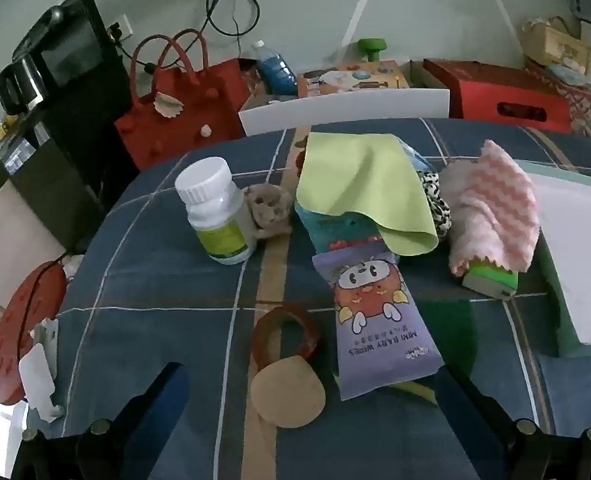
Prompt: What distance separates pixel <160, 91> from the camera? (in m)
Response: Approximately 0.502 meters.

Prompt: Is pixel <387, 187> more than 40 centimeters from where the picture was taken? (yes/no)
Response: No.

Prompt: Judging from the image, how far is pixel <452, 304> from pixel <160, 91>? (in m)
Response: Approximately 0.624 meters.

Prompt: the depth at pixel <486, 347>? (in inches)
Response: Approximately 6.7 inches.

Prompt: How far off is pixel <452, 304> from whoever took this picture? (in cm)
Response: Approximately 17.2 centimeters.

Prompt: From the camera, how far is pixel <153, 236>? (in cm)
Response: Approximately 35.3 centimeters.

